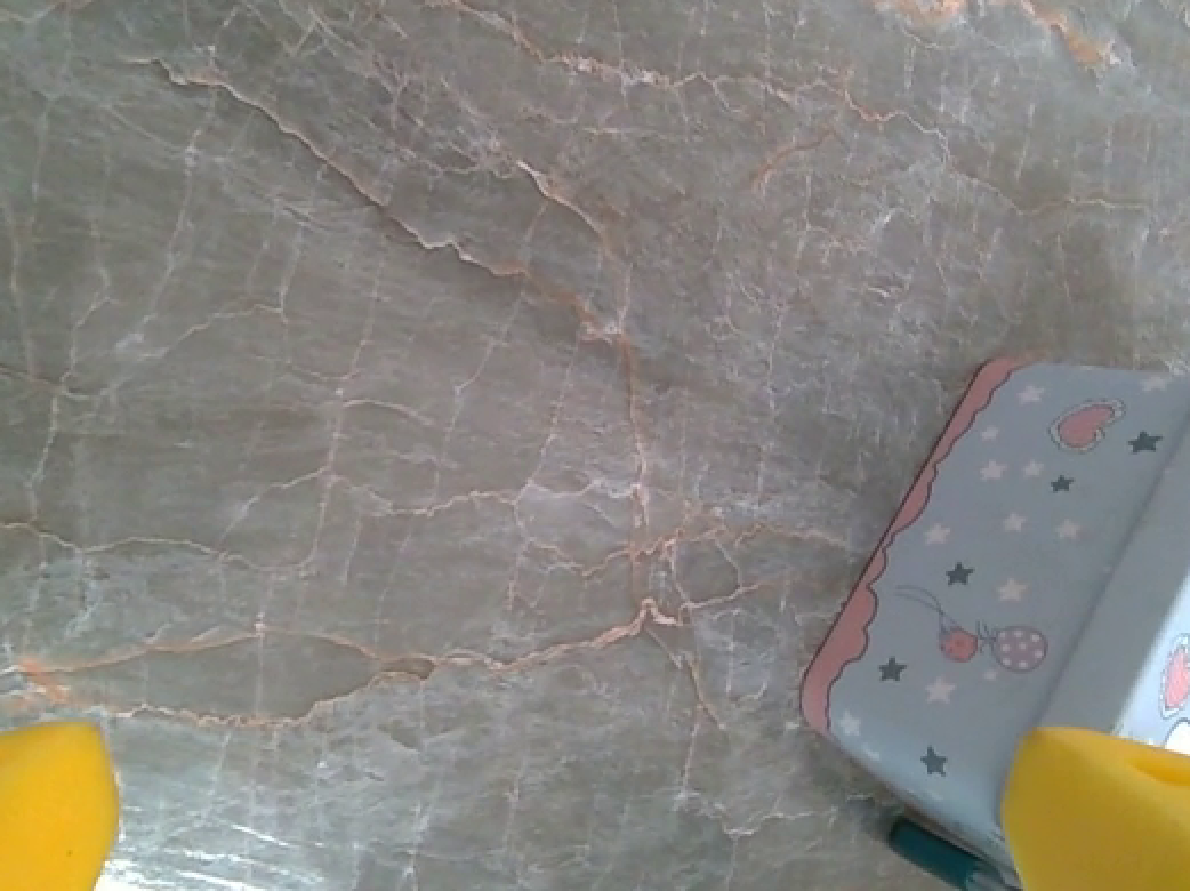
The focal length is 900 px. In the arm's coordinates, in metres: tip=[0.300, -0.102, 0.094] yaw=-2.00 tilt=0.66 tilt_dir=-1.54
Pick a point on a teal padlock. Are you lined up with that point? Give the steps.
Teal padlock: pixel (942, 848)
Spot straight below the gripper: (295, 563)
Error right in the image: about 0.178 m
Error up in the image: about -0.118 m
Image right, in the arm's axes = (cos(yaw), sin(yaw)) = (cos(-2.00), sin(-2.00)) = (-0.416, -0.909)
Image up, in the arm's axes = (-sin(yaw), cos(yaw)) = (0.909, -0.416)
Move = error right * image right + error up * image up = 0.178 * (-0.416, -0.909) + (-0.118) * (0.909, -0.416) = (-0.181, -0.113) m
Target = tip + move = (0.300, -0.102) + (-0.181, -0.113) = (0.119, -0.215) m
Length of the move = sqrt((-0.181)^2 + (-0.113)^2) = 0.213 m
Lined up (within 0.02 m)? 0.213 >= 0.02, so no
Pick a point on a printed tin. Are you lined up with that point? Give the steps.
Printed tin: pixel (1015, 595)
Spot straight below the gripper: (295, 563)
Error right in the image: about 0.159 m
Error up in the image: about -0.027 m
Image right, in the arm's axes = (cos(yaw), sin(yaw)) = (cos(-2.00), sin(-2.00)) = (-0.416, -0.909)
Image up, in the arm's axes = (-sin(yaw), cos(yaw)) = (0.909, -0.416)
Move = error right * image right + error up * image up = 0.159 * (-0.416, -0.909) + (-0.027) * (0.909, -0.416) = (-0.091, -0.133) m
Target = tip + move = (0.300, -0.102) + (-0.091, -0.133) = (0.209, -0.235) m
Length of the move = sqrt((-0.091)^2 + (-0.133)^2) = 0.161 m
Lined up (within 0.02 m)? 0.161 >= 0.02, so no
